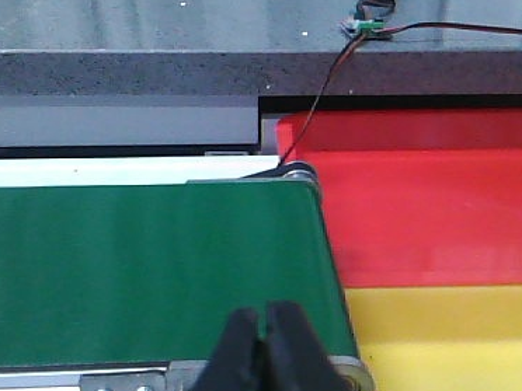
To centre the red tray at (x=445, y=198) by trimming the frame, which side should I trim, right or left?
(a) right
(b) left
b
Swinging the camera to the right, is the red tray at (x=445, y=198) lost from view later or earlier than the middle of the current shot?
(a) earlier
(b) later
b
